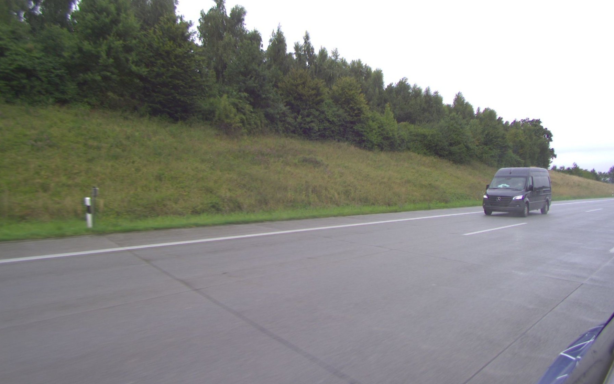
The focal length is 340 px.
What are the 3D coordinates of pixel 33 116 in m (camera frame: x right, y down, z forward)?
(-14.98, -3.99, 18.14)

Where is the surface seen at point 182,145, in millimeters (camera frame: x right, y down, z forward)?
(-8087, -2902, 21880)

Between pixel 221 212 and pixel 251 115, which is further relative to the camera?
pixel 251 115

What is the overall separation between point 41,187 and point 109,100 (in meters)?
11.4

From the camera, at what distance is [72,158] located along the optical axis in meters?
15.7

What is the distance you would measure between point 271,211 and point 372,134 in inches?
975

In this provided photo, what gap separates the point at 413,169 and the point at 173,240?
31.9 m

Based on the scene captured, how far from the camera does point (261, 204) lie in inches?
723

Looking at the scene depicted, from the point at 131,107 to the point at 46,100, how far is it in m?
5.35

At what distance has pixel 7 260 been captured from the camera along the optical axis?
623cm

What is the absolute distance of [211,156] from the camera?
2155 centimetres

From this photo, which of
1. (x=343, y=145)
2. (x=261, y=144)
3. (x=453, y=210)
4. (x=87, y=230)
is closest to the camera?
(x=87, y=230)

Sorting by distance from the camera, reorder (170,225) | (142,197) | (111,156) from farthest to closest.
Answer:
(111,156)
(142,197)
(170,225)

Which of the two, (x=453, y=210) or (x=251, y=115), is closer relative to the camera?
(x=453, y=210)

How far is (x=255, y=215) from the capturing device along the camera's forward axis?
1460cm

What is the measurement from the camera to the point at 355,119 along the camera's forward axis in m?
38.6

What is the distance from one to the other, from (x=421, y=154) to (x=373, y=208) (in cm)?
2936

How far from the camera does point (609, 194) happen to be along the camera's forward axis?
70590 mm

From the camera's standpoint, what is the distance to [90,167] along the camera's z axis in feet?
51.5

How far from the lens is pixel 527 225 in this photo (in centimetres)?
1336

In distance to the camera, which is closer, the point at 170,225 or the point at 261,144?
the point at 170,225

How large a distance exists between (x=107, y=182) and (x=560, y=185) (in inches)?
2799

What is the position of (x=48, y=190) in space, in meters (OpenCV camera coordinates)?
(-10.16, -0.04, 13.14)
